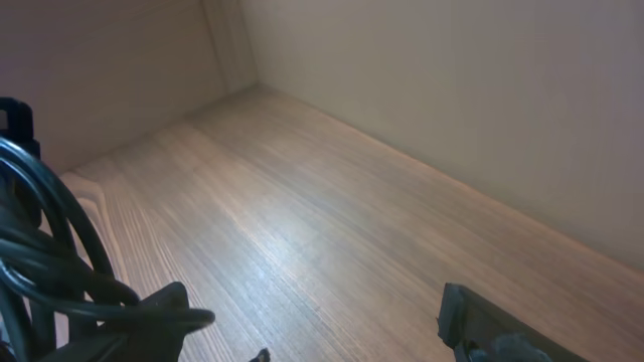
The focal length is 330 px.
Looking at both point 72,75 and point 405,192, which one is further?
point 72,75

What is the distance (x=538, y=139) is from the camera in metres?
0.508

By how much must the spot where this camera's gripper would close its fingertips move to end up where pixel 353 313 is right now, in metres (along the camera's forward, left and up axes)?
(0.386, -0.052, -0.162)

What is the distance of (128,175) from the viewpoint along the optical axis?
78.8cm

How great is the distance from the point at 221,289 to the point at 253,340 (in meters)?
0.106

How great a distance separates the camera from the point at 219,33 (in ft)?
2.996

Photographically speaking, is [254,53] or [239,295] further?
[254,53]

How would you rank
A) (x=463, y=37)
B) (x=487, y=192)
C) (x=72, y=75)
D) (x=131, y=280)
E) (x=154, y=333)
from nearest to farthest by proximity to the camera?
(x=154, y=333) → (x=463, y=37) → (x=131, y=280) → (x=487, y=192) → (x=72, y=75)

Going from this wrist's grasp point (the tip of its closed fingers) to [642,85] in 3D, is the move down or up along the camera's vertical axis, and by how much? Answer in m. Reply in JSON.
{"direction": "up", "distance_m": 0.148}

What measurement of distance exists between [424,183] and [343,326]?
330 millimetres

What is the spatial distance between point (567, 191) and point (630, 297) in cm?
16.4

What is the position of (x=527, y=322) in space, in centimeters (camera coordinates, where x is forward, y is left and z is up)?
(44.3, -28.7, -19.5)

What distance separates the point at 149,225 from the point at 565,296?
0.726 meters

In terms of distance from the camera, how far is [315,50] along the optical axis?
78.6 cm

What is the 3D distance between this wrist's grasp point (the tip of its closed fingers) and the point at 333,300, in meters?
0.432

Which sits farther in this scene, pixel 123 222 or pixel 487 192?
pixel 123 222

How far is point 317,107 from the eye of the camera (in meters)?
0.904

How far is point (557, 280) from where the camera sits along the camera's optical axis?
0.482 meters

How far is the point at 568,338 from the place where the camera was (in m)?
0.424

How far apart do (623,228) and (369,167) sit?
42.6cm

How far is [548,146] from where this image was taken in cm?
50.2

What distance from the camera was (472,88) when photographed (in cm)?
54.7

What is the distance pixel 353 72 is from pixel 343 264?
16.81 inches

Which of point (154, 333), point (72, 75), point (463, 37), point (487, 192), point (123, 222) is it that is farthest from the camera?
point (72, 75)

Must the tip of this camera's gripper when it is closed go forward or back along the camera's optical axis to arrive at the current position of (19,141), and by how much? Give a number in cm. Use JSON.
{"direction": "forward", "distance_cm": 7.2}

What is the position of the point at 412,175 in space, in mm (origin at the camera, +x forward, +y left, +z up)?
(679, -194, 10)

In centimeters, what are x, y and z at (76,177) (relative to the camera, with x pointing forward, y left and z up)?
(80.6, 60.3, 0.7)
